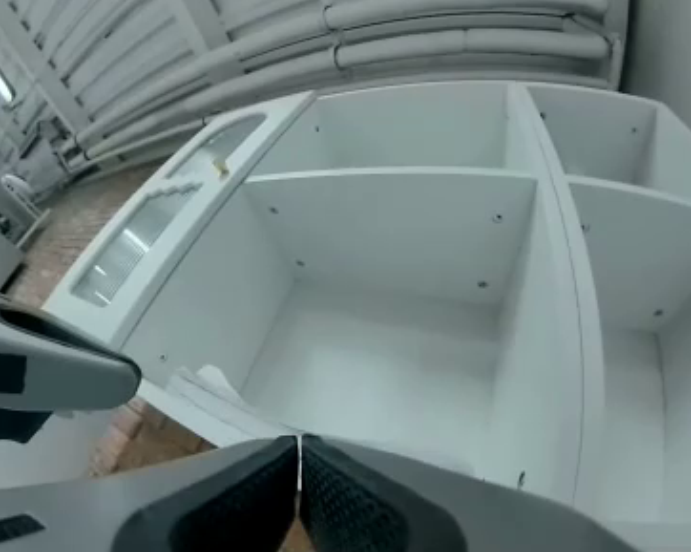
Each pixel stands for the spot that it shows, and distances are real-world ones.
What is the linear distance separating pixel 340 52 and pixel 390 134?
699 mm

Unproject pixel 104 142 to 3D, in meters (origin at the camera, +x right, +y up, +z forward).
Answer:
(-1.833, 1.089, 1.671)

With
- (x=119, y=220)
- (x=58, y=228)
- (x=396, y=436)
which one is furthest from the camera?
(x=58, y=228)

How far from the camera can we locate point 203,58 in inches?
43.19

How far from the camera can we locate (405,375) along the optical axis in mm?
420

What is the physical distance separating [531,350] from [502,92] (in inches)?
18.55

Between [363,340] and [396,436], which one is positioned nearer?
[396,436]

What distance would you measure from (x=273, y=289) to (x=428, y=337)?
28.2 cm

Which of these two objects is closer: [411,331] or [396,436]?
[396,436]

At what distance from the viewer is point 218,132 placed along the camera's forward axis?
1.958ft

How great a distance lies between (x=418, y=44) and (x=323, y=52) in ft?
1.241

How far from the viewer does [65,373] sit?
0.083 meters

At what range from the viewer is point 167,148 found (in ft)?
5.530

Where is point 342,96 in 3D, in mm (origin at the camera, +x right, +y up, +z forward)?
(3, 379, 559)

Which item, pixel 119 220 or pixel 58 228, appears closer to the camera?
pixel 119 220

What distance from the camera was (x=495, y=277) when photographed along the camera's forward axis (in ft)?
1.318

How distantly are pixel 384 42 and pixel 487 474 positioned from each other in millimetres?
1266

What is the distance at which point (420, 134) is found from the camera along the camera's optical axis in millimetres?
576

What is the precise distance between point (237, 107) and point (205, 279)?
1.360 m

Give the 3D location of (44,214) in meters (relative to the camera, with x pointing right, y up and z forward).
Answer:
(-2.688, 0.615, 1.760)

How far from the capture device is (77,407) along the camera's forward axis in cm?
8.6

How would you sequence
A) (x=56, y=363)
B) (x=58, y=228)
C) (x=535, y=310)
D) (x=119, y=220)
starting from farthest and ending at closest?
(x=58, y=228), (x=119, y=220), (x=535, y=310), (x=56, y=363)

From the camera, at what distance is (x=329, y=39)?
3.299 feet
